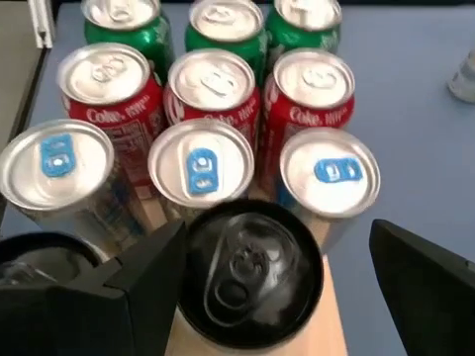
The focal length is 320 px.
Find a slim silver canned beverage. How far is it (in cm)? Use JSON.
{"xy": [62, 182], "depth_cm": 14.8}
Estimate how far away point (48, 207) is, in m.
0.142
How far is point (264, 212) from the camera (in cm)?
12.9
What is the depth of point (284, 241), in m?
0.126
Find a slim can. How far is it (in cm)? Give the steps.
Pixel: (329, 187)
Edge pixels: (287, 142), (358, 213)
Span in the image = √((358 - 287)² + (213 - 142)²) = 100 px
Physical span ≈ 5.2 cm
Distance from the camera = focal length × physical span / span in the image = 320 × 5.2 / 100 = 16.6 cm
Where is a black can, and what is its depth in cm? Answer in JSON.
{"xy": [253, 272], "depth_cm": 12.0}
